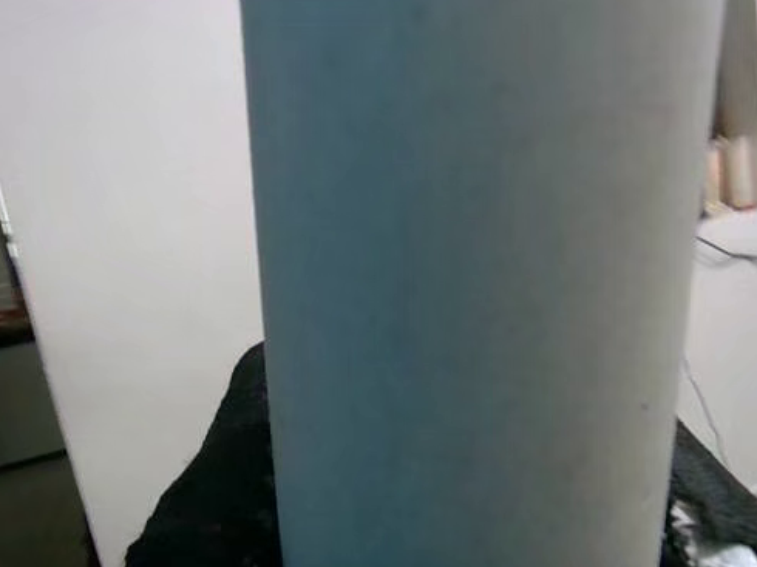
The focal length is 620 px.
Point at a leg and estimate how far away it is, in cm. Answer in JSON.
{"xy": [476, 323], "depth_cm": 5.1}
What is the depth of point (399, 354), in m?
0.053
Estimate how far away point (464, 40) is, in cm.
4.6
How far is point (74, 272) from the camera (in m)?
0.802
